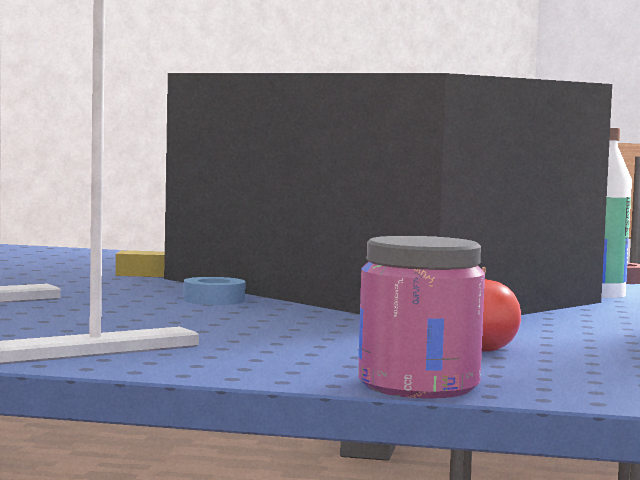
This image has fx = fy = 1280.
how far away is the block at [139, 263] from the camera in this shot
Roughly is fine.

1.4 m

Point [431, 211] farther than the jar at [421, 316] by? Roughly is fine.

0.3 m

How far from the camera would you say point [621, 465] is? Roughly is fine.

3.1 m

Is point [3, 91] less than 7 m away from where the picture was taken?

yes

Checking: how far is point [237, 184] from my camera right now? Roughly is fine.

1.3 m

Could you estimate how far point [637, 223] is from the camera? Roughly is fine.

3.0 m

